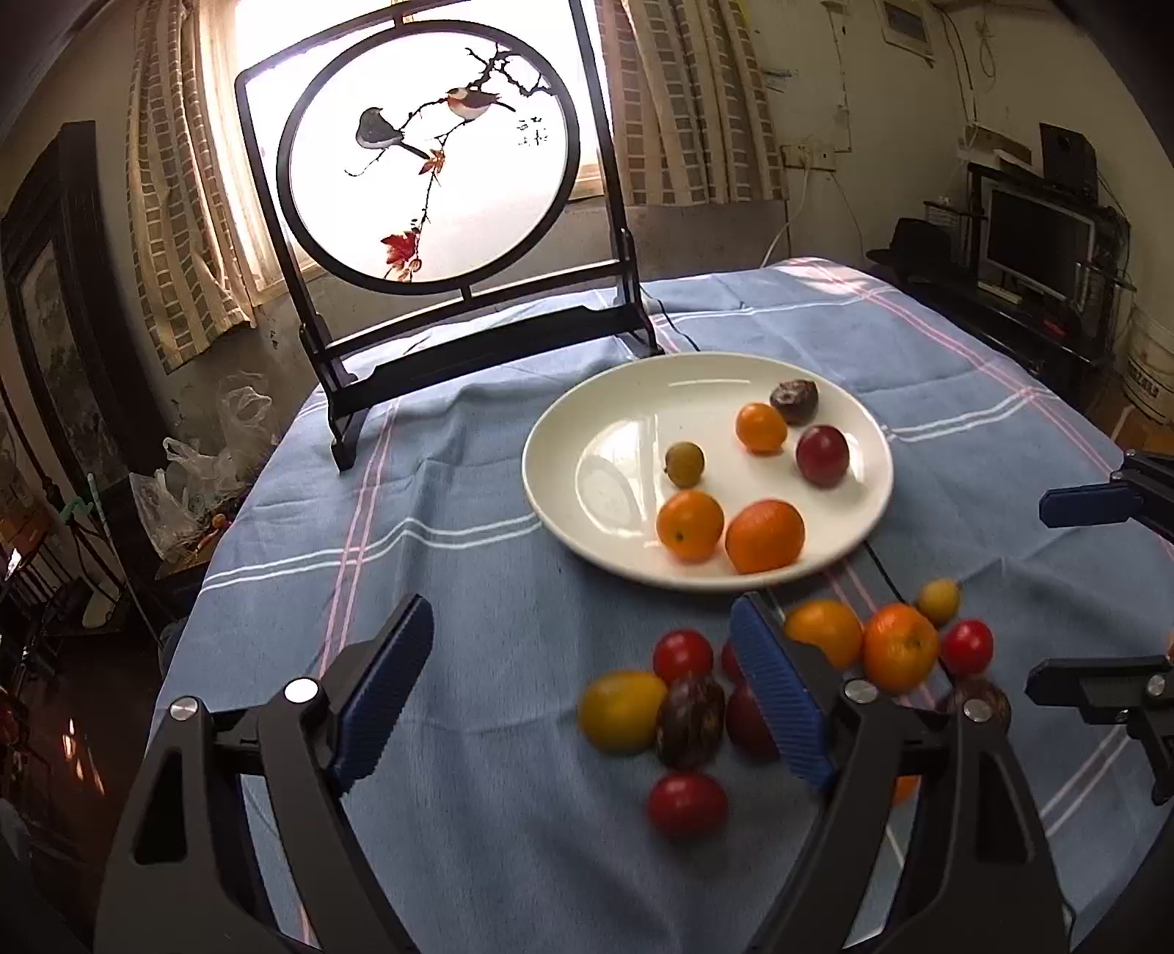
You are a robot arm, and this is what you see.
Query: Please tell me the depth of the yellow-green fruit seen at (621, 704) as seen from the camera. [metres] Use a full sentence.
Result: From where the picture was taken, the yellow-green fruit seen at (621, 704) is about 0.168 m away.
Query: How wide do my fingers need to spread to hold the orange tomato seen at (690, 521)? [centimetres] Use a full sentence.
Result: A grasp on the orange tomato seen at (690, 521) requires a jaw opening of about 3.7 cm.
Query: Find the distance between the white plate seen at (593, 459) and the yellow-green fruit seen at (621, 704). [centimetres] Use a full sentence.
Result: The real-world distance between the white plate seen at (593, 459) and the yellow-green fruit seen at (621, 704) is approximately 20.4 cm.
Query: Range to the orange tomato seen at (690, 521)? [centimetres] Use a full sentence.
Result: The orange tomato seen at (690, 521) has a depth from the camera of 23.5 cm.
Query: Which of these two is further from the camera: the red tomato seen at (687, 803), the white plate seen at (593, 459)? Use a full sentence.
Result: As for the red tomato seen at (687, 803) and the white plate seen at (593, 459), the farther away is the white plate.
